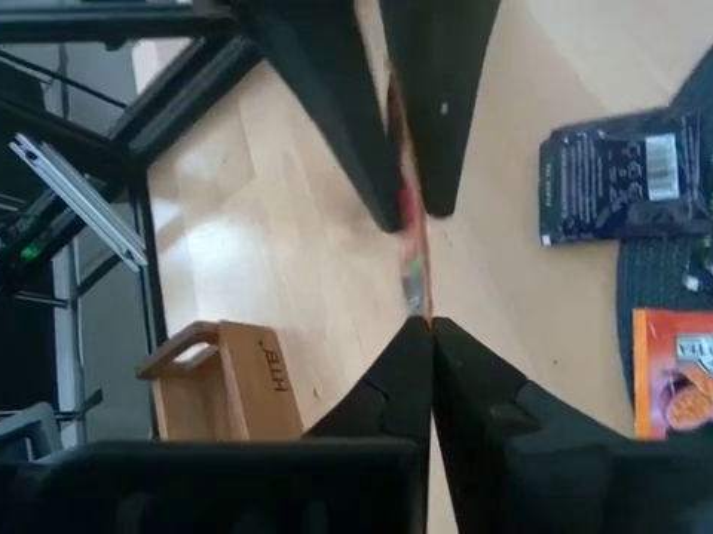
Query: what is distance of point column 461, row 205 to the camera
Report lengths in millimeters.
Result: 290 mm
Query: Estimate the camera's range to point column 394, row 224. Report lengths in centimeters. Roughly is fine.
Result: 13 cm
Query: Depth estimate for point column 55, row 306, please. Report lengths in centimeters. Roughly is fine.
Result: 222 cm
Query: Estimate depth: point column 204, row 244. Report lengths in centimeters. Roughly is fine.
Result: 43 cm
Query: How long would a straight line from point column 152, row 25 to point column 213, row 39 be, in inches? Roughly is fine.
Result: 3 in
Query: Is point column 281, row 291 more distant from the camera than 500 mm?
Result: No
